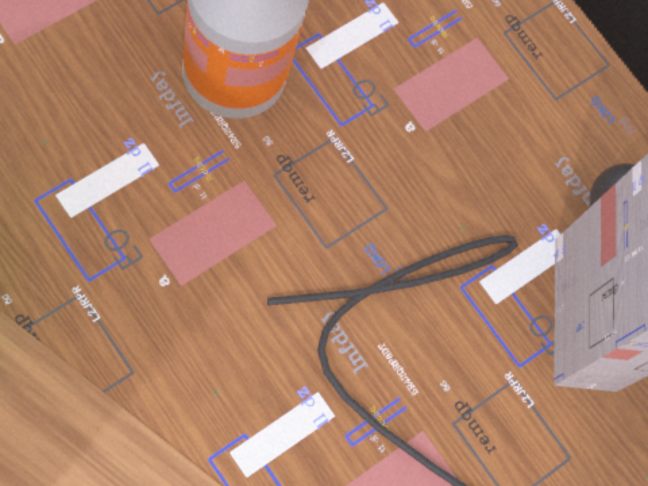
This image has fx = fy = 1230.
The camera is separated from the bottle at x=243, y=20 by 64.9 centimeters.
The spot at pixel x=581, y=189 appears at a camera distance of 77.4 centimeters.
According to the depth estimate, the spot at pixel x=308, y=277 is 73.0 centimeters from the camera.
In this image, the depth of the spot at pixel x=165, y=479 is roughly 68.1 centimeters.
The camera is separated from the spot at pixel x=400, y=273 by 73.4 centimeters.
